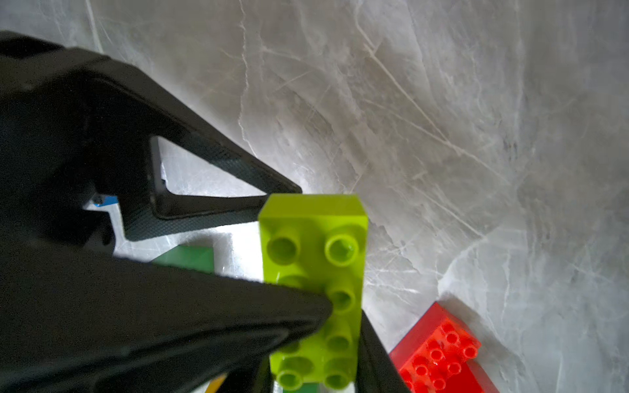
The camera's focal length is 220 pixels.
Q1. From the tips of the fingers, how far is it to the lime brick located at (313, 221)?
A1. 2 inches

